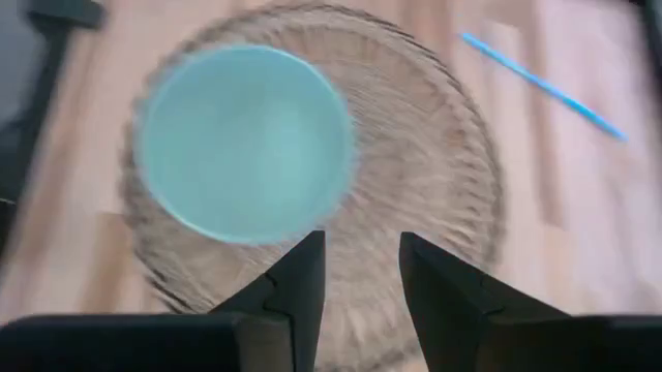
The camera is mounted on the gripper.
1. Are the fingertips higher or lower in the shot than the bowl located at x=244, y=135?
The fingertips are lower in the shot.
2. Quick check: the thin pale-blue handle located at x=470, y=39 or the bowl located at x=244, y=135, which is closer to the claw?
The closer one is the bowl.
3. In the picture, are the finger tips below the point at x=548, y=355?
No.
